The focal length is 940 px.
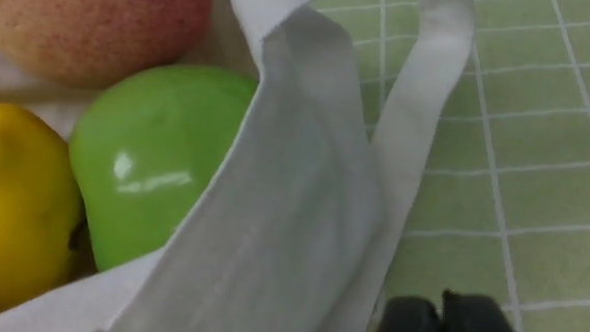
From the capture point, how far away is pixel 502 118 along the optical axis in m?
0.424

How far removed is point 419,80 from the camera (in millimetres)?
354

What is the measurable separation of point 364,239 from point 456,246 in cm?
4.5

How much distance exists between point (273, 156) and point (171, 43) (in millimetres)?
59

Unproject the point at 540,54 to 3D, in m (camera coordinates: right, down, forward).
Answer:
(0.123, -0.056, 0.462)

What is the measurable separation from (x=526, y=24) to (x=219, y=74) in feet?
0.795

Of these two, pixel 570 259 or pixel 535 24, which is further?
pixel 535 24

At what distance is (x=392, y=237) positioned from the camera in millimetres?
366

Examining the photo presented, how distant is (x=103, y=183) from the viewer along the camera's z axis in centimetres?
28.3

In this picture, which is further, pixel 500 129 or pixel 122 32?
pixel 500 129

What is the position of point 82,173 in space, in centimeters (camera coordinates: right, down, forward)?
(-6.2, 0.2, 28.9)

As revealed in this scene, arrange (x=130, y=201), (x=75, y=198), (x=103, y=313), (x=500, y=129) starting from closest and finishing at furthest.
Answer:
(x=103, y=313), (x=130, y=201), (x=75, y=198), (x=500, y=129)

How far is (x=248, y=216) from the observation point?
26.9 centimetres

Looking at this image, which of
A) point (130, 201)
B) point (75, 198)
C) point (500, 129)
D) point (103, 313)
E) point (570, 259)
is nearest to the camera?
point (103, 313)

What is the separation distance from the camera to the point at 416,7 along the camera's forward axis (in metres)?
0.518

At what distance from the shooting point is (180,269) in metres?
0.258

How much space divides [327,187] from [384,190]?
5.9 cm

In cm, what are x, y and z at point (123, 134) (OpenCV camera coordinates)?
(-4.9, -0.9, 28.2)

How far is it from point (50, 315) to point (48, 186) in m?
0.064

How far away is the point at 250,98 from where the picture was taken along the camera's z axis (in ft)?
0.969

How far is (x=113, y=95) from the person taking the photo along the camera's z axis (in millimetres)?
293

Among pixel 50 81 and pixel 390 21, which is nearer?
pixel 50 81

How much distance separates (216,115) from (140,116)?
2.2cm
